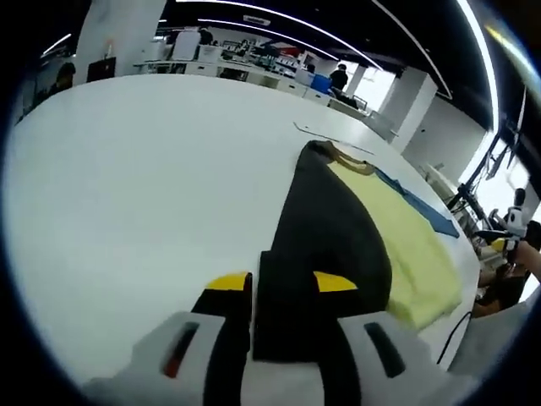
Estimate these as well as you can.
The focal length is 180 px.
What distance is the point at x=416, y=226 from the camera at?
10.4 inches
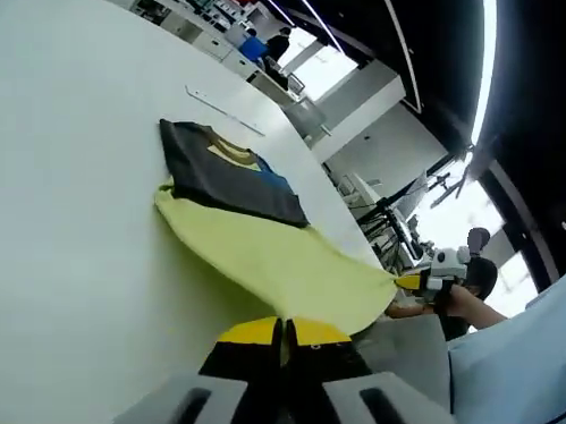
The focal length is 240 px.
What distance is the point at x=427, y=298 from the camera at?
15.6 inches
